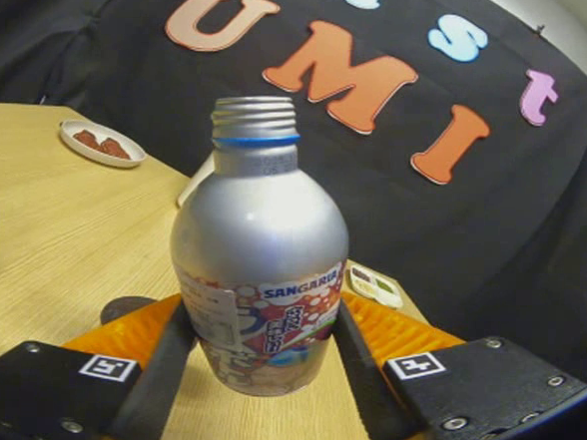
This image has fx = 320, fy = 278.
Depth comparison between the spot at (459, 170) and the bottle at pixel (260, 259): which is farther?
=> The spot at (459, 170).
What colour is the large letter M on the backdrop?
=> Orange
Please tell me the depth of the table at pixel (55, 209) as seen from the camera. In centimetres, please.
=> 35.7 cm.
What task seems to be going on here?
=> Gripping a bottle
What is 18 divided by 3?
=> 6
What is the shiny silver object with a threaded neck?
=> It is a metal drink bottle with its cap off.
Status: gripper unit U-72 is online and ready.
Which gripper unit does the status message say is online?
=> U-72
